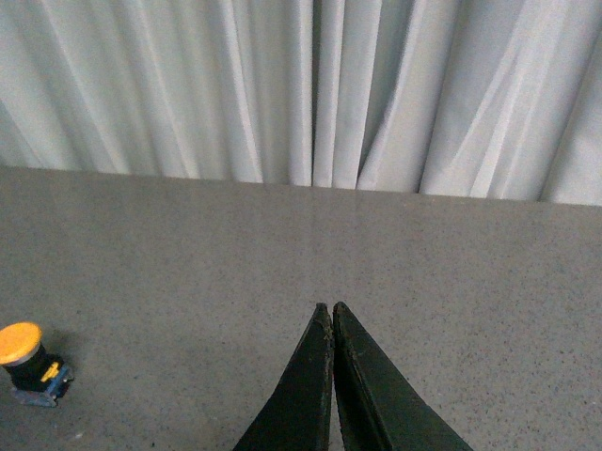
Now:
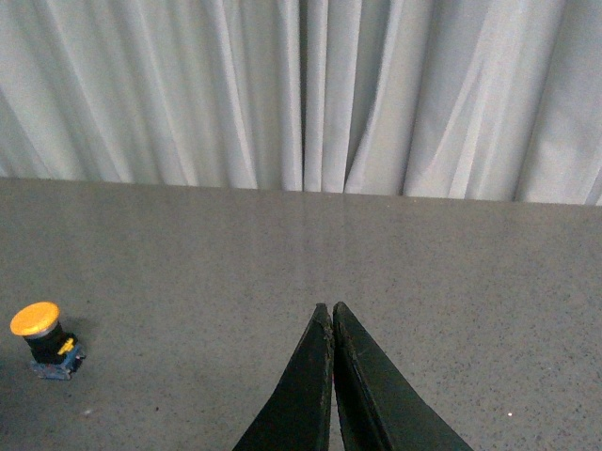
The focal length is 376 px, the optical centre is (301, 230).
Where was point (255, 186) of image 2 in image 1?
[260, 180]
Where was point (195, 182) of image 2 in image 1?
[196, 175]
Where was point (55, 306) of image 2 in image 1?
[35, 327]
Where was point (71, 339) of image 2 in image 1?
[55, 363]
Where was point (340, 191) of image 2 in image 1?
[353, 187]
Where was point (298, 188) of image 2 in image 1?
[307, 183]
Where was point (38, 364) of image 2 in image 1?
[19, 391]
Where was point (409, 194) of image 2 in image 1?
[427, 191]
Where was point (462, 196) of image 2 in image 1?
[484, 195]
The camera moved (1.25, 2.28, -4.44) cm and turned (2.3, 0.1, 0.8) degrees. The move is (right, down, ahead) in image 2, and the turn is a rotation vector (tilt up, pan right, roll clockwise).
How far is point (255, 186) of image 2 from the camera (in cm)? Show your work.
Match in image 1: (260, 180)
Lens distortion: small
Corrected for the turn = (260, 180) rotated by (-2.3, -0.1, -0.8) degrees = (259, 196)
Shift in y = 196 - 186 = 10 px
Pixels from centre = 196 - 230 = -34 px
Depth = (focal length * move down - pixels from centre * move ahead) / shift = (376 * 2.28 - (-34) * (-4.44)) / 10 = (857.28 - 150.96) / 10 = 706.32 / 10 = 70.6 cm
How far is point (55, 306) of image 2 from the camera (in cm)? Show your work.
Match in image 1: (35, 327)
Lens distortion: small
Corrected for the turn = (35, 327) rotated by (-2.3, -0.1, -0.8) degrees = (32, 347)
Shift in y = 347 - 306 = 41 px
Pixels from centre = 347 - 230 = 117 px
Depth = (focal length * move down - pixels from centre * move ahead) / shift = (376 * 2.28 - 117 * (-4.44)) / 41 = (857.28 - (-519.48)) / 41 = 1376.76 / 41 = 33.6 cm
